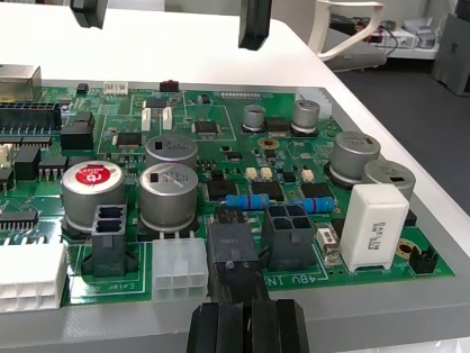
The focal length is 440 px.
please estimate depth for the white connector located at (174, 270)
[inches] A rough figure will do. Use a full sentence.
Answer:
The distance between the lens and the white connector located at (174, 270) is 4 in.
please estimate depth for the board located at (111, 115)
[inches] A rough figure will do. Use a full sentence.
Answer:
The distance between the lens and the board located at (111, 115) is 8 in.
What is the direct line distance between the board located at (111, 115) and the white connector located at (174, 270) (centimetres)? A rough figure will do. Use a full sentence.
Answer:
In the real scene, the board located at (111, 115) and the white connector located at (174, 270) are separated by 11 cm, point to point.
